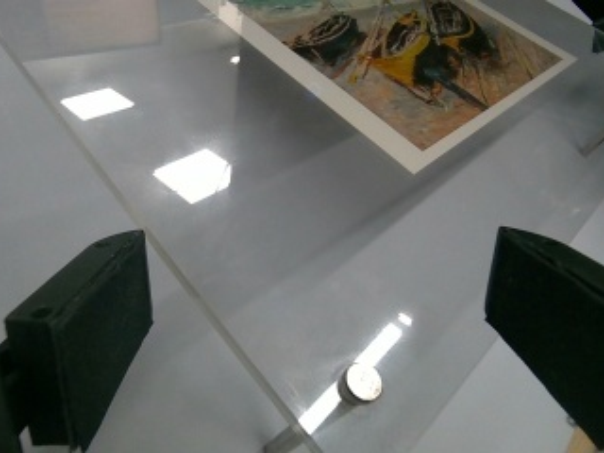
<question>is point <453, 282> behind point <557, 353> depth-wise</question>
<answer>Yes</answer>
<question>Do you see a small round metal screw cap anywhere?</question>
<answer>Yes</answer>
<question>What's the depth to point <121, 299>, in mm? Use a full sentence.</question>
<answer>Along the camera's viewing axis, point <121, 299> is 76 millimeters out.</answer>
